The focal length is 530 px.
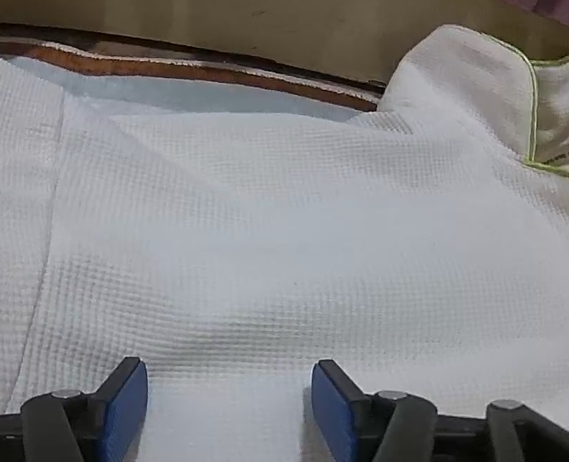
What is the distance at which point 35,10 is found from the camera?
12.75 inches

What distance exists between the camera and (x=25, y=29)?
1.075 ft

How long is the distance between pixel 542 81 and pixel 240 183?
0.225 metres

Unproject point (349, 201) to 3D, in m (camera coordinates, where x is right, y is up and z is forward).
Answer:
(0.030, 0.014, 0.239)

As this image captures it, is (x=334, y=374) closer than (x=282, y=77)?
Yes

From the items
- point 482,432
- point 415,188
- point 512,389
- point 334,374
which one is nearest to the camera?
point 482,432

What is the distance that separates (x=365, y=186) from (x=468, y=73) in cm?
13.0

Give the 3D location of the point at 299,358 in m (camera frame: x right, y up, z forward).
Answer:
(0.006, -0.043, 0.175)

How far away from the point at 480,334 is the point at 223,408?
110 millimetres

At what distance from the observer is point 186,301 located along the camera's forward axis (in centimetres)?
18.0

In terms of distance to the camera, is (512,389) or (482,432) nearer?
(482,432)

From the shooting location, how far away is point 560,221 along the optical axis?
0.894 feet

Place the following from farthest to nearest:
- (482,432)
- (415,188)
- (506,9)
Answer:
1. (506,9)
2. (415,188)
3. (482,432)

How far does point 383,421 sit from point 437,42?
10.94 inches

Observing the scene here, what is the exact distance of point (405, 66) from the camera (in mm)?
329

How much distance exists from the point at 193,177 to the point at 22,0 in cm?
21.9

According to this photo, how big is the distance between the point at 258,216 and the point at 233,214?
1.1 centimetres

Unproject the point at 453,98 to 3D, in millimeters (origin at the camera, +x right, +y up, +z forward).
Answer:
(107, 83, 312)

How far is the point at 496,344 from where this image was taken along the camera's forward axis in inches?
7.87

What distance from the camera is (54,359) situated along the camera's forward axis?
149 mm

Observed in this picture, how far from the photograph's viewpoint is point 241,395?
0.524 ft

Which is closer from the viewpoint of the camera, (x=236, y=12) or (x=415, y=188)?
(x=415, y=188)

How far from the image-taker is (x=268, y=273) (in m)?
0.199
